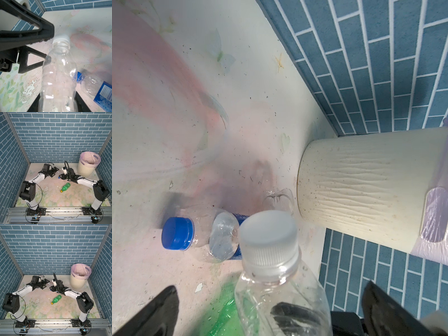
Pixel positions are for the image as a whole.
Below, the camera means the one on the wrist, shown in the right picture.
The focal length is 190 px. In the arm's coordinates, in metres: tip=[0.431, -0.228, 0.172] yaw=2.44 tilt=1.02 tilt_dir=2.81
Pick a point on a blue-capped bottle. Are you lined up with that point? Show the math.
Blue-capped bottle: pixel (211, 235)
Spot straight below the gripper: (128, 227)
Offset right in the picture ≈ 0.065 m
Offset up in the picture ≈ -0.022 m
Picture right, in the arm's axes = (cos(yaw), sin(yaw)) = (cos(2.44), sin(2.44)) = (-0.764, 0.645)
Picture up, in the arm's axes = (-sin(yaw), cos(yaw)) = (-0.645, -0.764)
Move = offset right × picture right + offset up × picture up = 0.065 × (-0.764, 0.645) + (-0.022) × (-0.645, -0.764) = (-0.035, 0.059) m
Target = tip + move = (0.431, -0.228) + (-0.035, 0.059) = (0.396, -0.169) m
Length of the move = √((-0.035)² + 0.059²) = 0.069 m
Lined up (within 0.02 m)? 0.069 ≥ 0.02, so no
